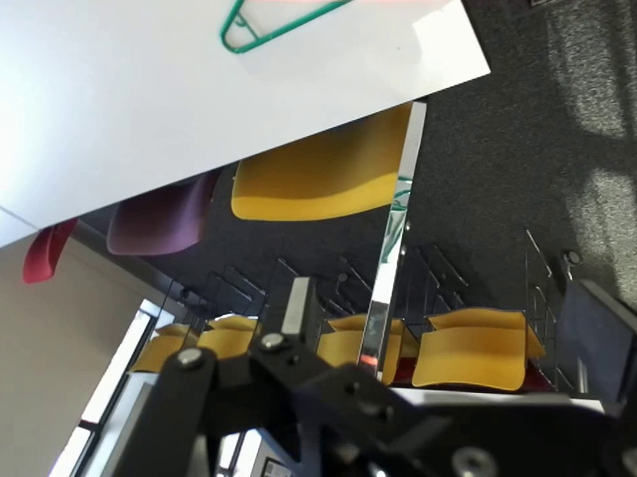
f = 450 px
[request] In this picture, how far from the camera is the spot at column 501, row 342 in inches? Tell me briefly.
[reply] Approximately 71.2 inches.
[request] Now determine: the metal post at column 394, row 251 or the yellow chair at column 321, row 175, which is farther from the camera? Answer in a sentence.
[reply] The yellow chair lies farther out.
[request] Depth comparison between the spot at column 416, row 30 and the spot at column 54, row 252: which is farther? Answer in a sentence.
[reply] The spot at column 54, row 252 is further away.
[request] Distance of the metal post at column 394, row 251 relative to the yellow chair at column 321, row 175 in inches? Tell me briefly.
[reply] Just about 20.9 inches.
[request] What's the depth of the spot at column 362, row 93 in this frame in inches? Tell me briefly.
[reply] Maybe 29.3 inches.
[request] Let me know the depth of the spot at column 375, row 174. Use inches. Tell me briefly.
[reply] Roughly 37.5 inches.
